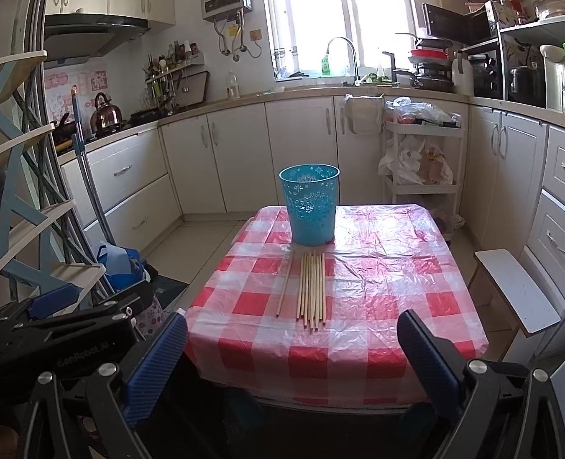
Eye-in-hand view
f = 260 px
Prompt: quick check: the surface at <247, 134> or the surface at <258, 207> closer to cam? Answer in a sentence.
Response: The surface at <247, 134> is nearer.

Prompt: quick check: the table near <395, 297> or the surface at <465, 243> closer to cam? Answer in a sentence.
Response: The table near <395, 297> is nearer.

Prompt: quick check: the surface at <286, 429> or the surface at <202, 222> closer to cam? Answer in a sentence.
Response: The surface at <286, 429> is nearer.

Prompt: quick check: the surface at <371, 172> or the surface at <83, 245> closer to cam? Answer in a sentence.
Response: The surface at <83, 245> is nearer.

